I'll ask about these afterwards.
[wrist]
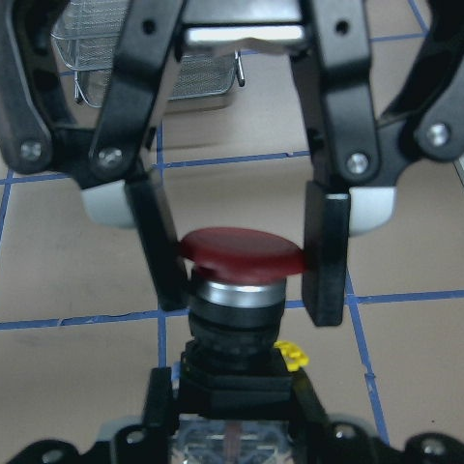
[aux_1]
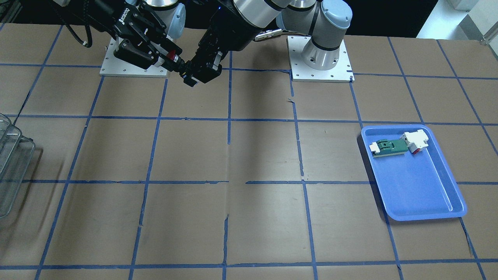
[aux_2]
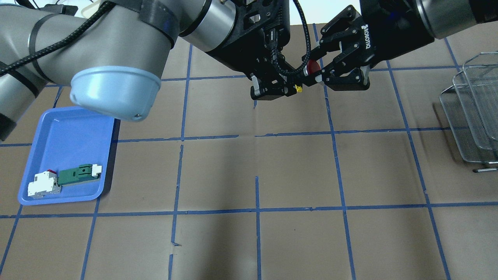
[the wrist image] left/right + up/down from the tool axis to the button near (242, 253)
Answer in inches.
right: 0.1 inches, then up: 2.2 inches
